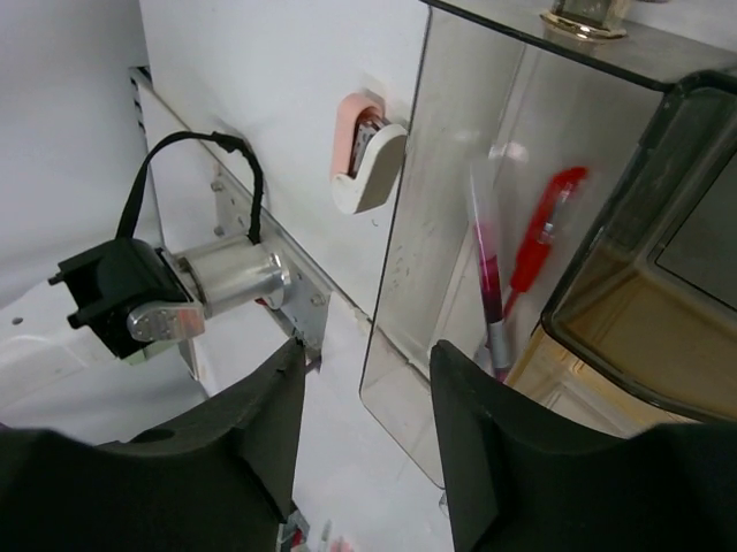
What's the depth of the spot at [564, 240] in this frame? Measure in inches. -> 8.0in.
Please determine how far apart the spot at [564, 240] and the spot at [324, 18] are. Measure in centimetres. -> 19.4cm.
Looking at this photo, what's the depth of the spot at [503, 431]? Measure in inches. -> 2.9in.
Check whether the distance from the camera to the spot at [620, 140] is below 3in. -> Nope.
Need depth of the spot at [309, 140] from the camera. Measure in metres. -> 0.330m.
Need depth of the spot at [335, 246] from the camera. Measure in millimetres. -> 358mm.
